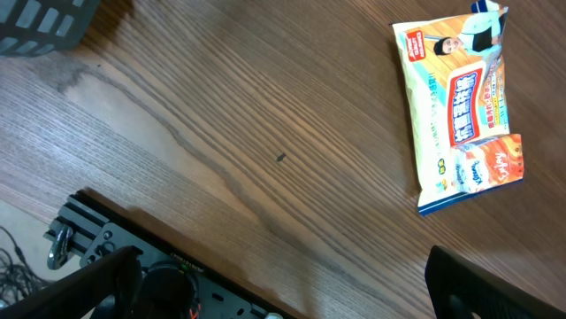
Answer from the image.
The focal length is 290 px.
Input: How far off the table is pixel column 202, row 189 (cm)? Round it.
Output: Its height is 0 cm.
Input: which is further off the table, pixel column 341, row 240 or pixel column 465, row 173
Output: It's pixel column 465, row 173.
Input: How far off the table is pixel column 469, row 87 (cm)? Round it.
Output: It's 3 cm up.
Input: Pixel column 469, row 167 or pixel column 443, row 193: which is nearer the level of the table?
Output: Pixel column 443, row 193 is lower.
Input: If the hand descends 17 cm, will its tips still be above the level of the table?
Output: yes
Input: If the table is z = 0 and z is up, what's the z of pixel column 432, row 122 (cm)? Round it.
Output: Its height is 4 cm.
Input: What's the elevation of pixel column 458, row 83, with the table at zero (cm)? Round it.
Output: It's 4 cm up.
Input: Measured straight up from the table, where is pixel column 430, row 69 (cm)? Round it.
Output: Its height is 4 cm.
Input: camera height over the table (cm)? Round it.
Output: The camera is at 34 cm.
